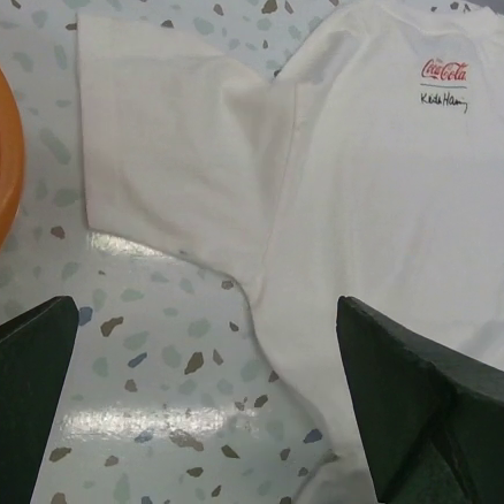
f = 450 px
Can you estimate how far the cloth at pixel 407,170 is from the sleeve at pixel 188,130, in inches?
9.0 inches
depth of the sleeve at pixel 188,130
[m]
0.377 meters
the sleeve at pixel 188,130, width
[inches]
6.9 inches
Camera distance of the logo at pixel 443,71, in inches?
19.0 inches
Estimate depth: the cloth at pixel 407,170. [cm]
45.3 centimeters
